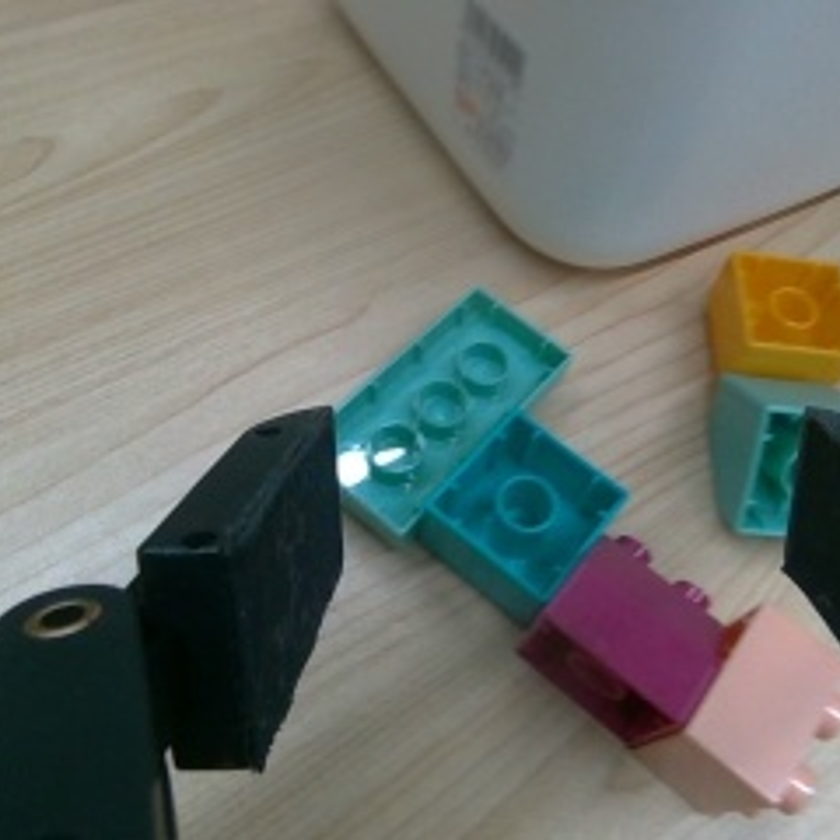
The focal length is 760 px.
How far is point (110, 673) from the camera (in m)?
0.060
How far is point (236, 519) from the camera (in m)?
0.072
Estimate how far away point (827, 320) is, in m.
0.203
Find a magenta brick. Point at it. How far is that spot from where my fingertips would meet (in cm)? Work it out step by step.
Where the fingertips would meet: at (558, 471), depth ≈ 11.4 cm
Magenta brick: at (624, 642), depth ≈ 14.0 cm
Forward = object depth - fingertip depth = 14.0 - 11.4 = 2.6 cm
Right of the fingertips ≈ 1.4 cm
Down from the fingertips ≈ 3.3 cm
Straight-line distance = √(forward² + right² + down²) = √(2.6² + 1.4² + 3.3²) = 4.4 cm
